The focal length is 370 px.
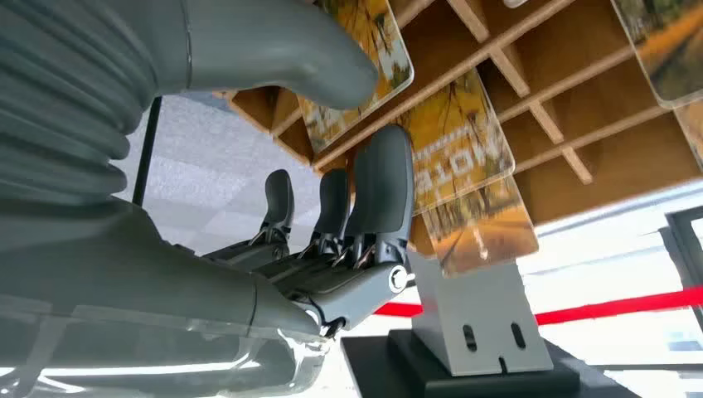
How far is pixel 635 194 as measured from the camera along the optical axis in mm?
149

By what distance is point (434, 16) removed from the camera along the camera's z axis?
151 millimetres

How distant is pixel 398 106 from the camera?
0.152 meters

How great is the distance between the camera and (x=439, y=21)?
0.485 feet

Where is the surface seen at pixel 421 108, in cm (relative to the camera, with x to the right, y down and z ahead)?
(3.2, -4.1, 16.9)

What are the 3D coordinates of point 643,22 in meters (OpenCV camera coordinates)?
(0.088, -0.053, 0.111)

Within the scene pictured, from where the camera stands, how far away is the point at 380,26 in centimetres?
12.8

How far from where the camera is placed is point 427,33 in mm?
150

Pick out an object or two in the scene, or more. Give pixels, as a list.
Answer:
- cards [464,137]
- red ribbon [613,305]

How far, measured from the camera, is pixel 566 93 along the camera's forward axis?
0.151 meters

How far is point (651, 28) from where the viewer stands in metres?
0.110
